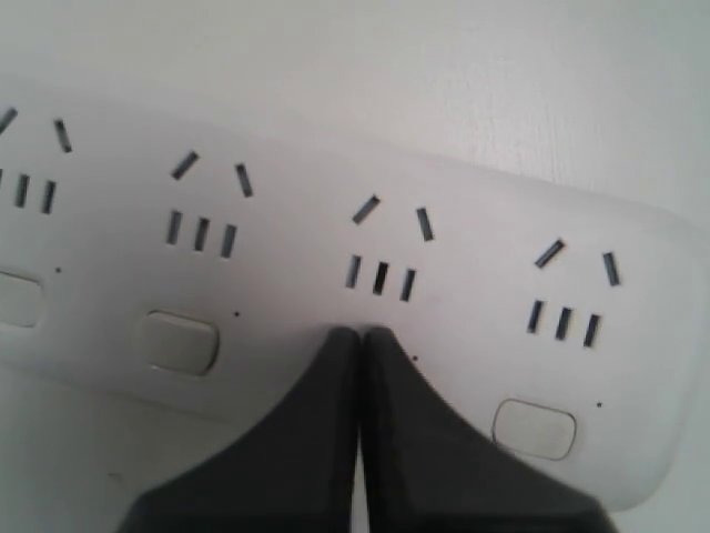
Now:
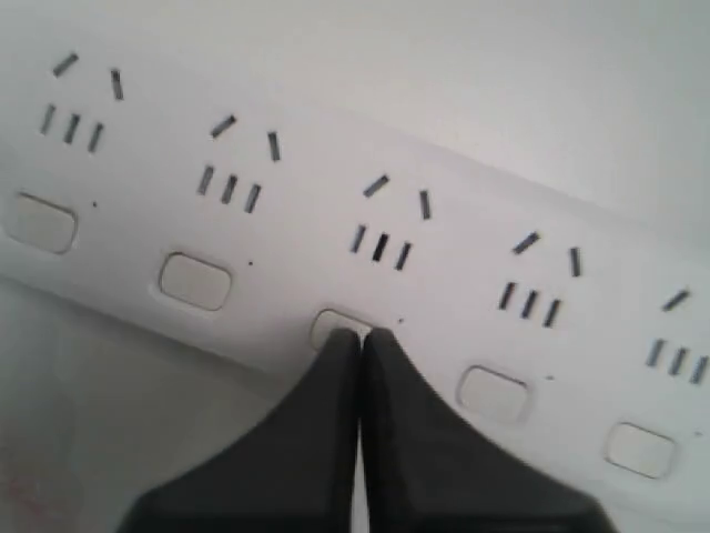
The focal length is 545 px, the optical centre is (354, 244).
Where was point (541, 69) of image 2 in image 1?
out of view
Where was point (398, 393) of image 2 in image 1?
on the gripper
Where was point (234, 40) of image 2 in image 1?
out of view
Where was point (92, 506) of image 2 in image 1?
out of view
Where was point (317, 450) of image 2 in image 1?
on the gripper
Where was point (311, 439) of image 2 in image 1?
on the gripper
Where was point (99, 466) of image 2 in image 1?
out of view
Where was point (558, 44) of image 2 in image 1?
out of view
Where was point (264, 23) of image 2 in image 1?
out of view
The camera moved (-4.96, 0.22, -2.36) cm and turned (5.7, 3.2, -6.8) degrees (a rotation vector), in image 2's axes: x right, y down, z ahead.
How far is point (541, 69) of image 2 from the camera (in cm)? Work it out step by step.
In image 1: out of view, so can't triangulate
Depth ≈ 16.5 cm
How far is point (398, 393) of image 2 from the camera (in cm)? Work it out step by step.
In image 1: it moves with the camera, so can't triangulate
Depth ≈ 8.7 cm
